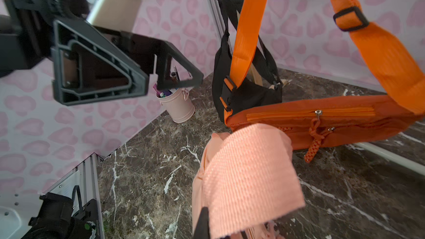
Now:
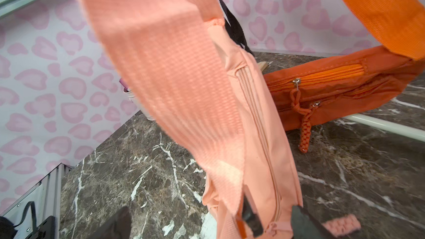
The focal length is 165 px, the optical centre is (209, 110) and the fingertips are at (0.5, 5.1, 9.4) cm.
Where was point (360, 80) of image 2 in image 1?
[371, 120]
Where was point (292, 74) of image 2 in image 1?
[315, 105]
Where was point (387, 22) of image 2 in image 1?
[397, 84]
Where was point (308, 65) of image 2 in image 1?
[329, 100]
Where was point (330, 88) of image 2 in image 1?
[346, 121]
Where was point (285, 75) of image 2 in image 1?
[309, 106]
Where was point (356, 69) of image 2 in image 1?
[369, 110]
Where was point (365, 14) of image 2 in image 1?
[380, 74]
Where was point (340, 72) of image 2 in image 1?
[356, 111]
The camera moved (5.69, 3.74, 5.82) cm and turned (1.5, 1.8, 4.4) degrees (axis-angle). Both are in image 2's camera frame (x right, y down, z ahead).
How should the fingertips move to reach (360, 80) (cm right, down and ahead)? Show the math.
Same point in image 1: (371, 120)
Lens distortion: small, but non-square pixels can throw off triangulation
Estimated depth ~ 20.7 cm
Right of the camera ~ 19.0 cm
Down from the camera ~ -3.4 cm
Offset = (right, down, depth) - fingertips = (19.0, -3.4, 20.7) - (0.5, 5.1, 9.4) = (18.5, -8.5, 11.3) cm
If I closed now, would that point be between the fingertips? no
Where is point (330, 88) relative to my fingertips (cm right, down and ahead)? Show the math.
Same point in image 1: (346, 121)
Lens distortion: small, but non-square pixels can throw off triangulation
Estimated depth ~ 23.5 cm
Right of the camera ~ 17.3 cm
Down from the camera ~ -2.9 cm
Offset = (right, down, depth) - fingertips = (17.3, -2.9, 23.5) - (0.5, 5.1, 9.4) = (16.8, -8.0, 14.1) cm
If I closed now, would that point be between the fingertips? no
